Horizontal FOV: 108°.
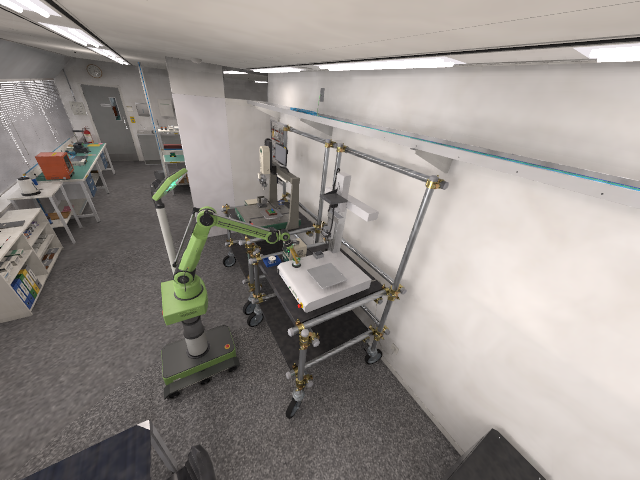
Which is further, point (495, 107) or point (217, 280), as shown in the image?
point (217, 280)

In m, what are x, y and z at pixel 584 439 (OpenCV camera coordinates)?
(1.370, 1.033, 1.214)

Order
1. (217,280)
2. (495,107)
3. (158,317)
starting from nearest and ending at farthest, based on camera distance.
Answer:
(495,107) → (158,317) → (217,280)

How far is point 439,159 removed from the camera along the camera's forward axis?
4.666 ft

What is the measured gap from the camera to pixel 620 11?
20.56 inches

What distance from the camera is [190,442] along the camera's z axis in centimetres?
179.1

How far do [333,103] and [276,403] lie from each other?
2894mm

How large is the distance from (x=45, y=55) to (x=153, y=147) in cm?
275.3

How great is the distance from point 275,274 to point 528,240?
172.0cm

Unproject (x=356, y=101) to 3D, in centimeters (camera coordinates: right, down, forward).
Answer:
(32.8, -124.3, 210.5)

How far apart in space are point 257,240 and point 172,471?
185.8 centimetres

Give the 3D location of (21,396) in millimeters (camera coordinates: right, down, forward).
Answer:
(-2457, 1288, 1930)

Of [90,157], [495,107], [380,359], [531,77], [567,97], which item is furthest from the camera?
[90,157]

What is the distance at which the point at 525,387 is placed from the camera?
4.594ft

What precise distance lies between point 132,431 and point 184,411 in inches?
32.26

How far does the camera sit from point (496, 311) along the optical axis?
1.454 m

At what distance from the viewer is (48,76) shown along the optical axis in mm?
5454

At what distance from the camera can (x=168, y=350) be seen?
83.98 inches

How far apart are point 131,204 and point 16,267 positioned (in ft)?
9.019

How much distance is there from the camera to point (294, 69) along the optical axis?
2.466 meters

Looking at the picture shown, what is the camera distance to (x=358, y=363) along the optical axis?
2467 mm

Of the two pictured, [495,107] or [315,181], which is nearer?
[495,107]

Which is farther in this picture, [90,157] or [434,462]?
[90,157]
